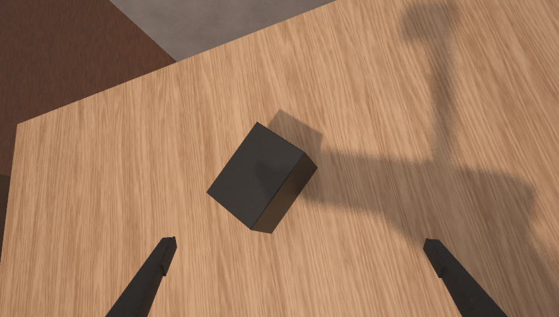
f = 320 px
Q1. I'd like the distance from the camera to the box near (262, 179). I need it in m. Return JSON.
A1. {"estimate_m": 0.224}

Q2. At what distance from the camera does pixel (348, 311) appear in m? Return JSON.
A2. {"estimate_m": 0.223}

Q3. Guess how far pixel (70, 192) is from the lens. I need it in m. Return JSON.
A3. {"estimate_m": 0.337}

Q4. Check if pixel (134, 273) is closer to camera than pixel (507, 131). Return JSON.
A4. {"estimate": false}

